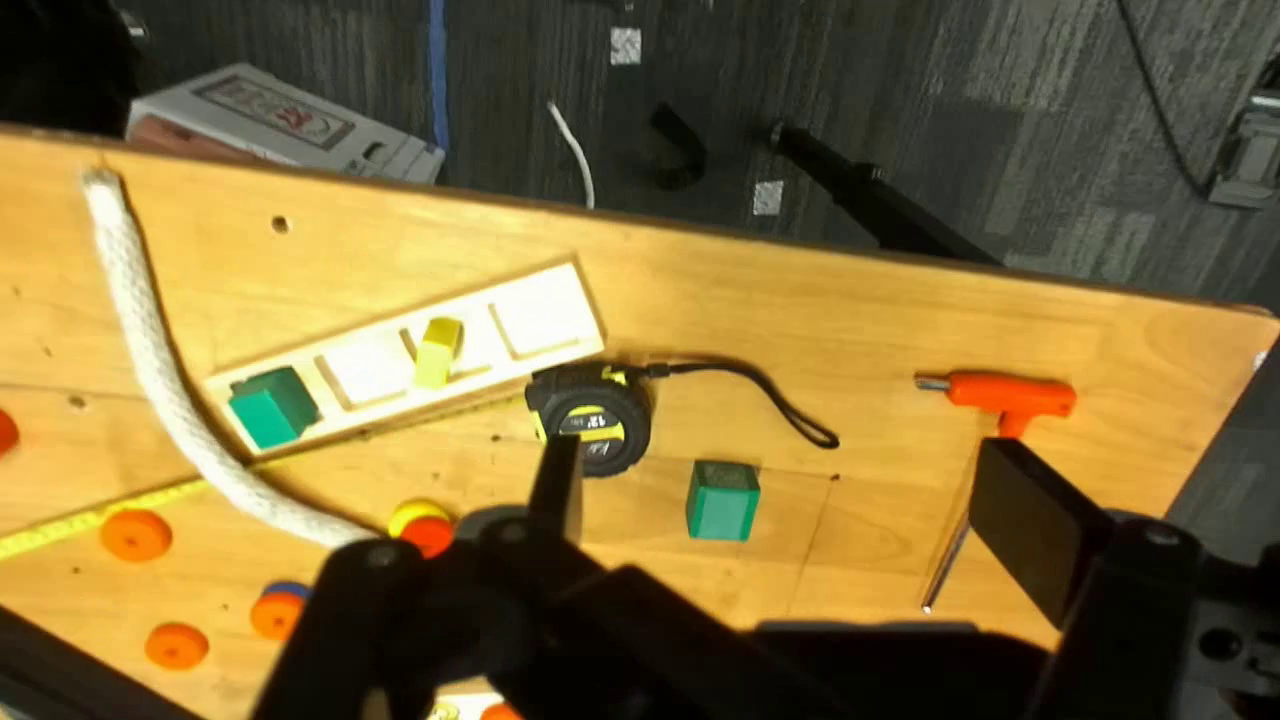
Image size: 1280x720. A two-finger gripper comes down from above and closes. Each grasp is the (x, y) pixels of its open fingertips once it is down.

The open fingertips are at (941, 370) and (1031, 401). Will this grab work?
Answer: No

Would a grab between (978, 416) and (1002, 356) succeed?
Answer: Yes

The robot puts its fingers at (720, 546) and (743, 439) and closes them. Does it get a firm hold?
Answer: Yes

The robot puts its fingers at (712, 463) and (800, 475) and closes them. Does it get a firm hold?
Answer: No

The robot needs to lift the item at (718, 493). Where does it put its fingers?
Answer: [[672, 489], [765, 497]]

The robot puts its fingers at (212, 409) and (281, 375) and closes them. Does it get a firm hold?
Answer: No

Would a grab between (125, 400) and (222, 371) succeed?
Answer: Yes

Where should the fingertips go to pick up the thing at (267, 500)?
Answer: [[147, 415], [219, 387]]

